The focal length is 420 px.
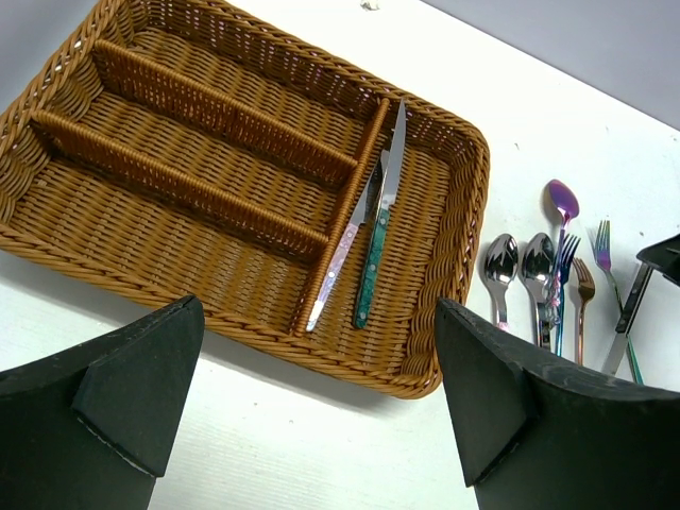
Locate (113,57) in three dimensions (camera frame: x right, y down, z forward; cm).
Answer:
(-19.2, -17.7, 36.2)

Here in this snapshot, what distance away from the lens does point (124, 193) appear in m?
0.369

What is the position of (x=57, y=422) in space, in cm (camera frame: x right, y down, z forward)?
(-4.8, 2.9, 7.3)

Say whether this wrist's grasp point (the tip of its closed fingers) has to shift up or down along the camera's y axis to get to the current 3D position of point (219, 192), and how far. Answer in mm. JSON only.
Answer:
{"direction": "up", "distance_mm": 70}

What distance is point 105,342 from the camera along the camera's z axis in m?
0.098

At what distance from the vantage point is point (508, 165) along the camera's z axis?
1.704 ft

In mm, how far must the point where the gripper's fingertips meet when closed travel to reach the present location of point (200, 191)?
231

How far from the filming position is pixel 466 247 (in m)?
0.390

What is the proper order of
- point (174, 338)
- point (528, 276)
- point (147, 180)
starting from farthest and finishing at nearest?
point (528, 276) > point (147, 180) > point (174, 338)

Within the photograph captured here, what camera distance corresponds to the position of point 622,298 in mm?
501

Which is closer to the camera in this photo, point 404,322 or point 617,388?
point 617,388

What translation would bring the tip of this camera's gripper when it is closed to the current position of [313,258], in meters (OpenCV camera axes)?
(-0.011, -0.017, 0.233)

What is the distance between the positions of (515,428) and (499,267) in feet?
1.282

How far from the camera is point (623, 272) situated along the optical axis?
515 mm

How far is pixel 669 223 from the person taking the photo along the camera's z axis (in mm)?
567

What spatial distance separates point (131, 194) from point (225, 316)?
0.506 feet

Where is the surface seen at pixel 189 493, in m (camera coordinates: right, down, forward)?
(-0.111, 0.183, 0.322)

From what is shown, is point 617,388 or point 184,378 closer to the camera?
point 617,388

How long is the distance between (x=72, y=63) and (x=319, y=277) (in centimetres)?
27.2

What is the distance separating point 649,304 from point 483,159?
0.967ft

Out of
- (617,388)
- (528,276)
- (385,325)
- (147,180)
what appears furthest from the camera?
(528,276)

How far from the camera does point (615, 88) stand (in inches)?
24.07

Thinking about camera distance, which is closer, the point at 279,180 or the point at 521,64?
the point at 279,180

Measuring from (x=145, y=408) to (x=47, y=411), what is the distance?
37mm

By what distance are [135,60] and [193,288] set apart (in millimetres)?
205

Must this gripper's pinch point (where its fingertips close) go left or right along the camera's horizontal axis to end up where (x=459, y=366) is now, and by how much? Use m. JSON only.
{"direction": "right", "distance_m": 0.042}

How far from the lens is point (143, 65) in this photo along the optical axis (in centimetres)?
36.1
